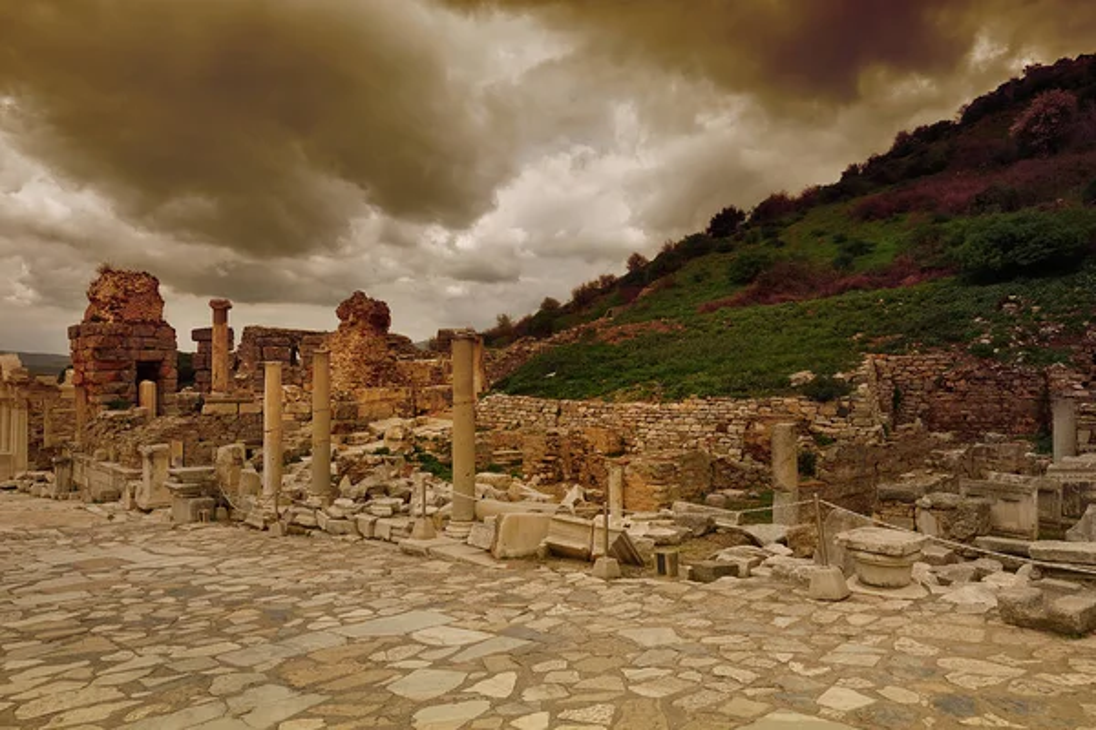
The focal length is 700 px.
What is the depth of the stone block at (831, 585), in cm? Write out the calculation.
Opposite edges: (807, 591), (850, 591)
Real size ~ 34.3 cm
Size in the image = 850 - 807 = 43 px
Distance from the camera = focal length * real size / size in the image = 700 * 34.3 / 43 = 558.4 cm
